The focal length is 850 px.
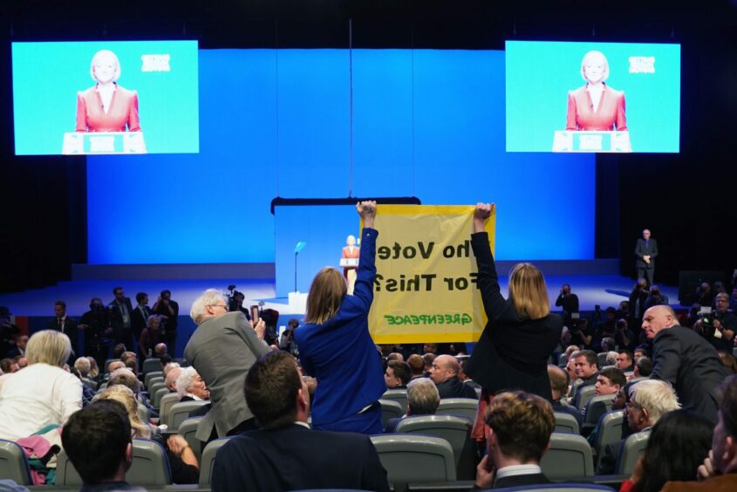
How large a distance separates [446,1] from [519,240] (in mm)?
7897

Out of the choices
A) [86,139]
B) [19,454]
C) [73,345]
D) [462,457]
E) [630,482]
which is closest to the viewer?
[630,482]

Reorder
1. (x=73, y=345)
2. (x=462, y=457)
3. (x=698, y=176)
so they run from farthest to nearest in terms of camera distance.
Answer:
(x=698, y=176) > (x=73, y=345) > (x=462, y=457)

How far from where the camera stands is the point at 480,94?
731 inches

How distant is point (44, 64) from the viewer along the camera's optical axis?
1284 centimetres

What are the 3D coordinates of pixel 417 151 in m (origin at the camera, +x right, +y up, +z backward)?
(1.07, 2.07, -18.66)

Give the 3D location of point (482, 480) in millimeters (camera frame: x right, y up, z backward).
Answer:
(346, -710, -2584)

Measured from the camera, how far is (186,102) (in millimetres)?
13141

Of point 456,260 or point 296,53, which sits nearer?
point 456,260

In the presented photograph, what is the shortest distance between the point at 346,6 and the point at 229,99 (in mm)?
6320

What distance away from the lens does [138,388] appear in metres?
5.23

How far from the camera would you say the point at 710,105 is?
53.9 feet

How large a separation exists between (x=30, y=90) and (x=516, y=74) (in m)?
7.47

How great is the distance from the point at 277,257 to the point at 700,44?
29.8ft

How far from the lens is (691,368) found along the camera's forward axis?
4113mm

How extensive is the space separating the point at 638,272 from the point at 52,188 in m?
11.7

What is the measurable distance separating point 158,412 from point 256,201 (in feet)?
43.2

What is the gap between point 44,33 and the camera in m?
14.4

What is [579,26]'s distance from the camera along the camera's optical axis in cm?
1589

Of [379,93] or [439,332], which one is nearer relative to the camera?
[439,332]

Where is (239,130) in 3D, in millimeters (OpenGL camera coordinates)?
(-2818, 2523, -18609)

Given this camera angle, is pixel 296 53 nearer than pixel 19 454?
No

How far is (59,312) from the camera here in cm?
1041
